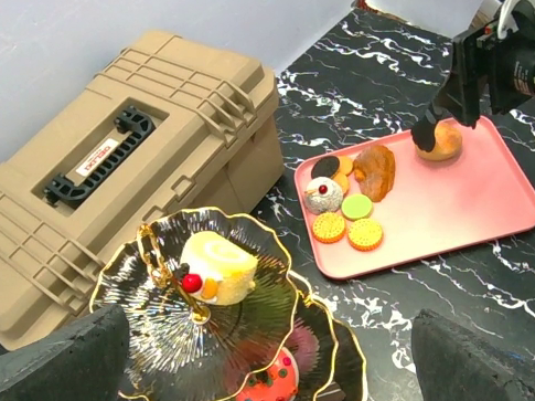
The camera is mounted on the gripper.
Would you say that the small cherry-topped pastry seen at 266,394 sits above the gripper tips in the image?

no

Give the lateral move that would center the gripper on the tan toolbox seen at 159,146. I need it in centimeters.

left: 12.9 cm

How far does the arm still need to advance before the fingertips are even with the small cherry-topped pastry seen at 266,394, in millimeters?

about 96 mm

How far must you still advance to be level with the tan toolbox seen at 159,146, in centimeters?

about 35.6 cm

